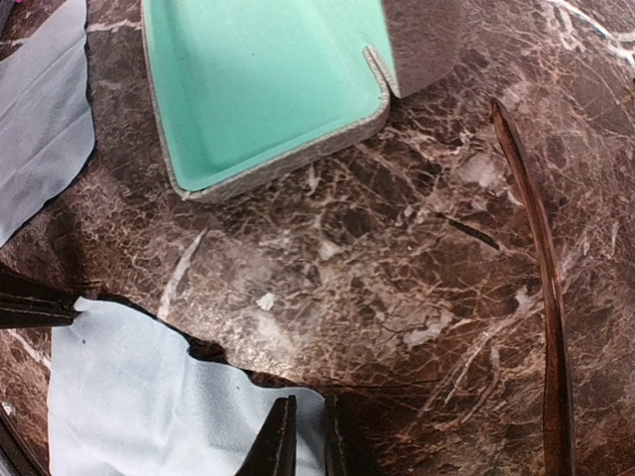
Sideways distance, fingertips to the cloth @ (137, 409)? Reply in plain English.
About 6.7 cm to the left.
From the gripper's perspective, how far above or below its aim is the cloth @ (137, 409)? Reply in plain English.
Approximately 2.0 cm down.
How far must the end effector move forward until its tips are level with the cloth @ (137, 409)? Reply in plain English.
Around 0.8 cm to go.
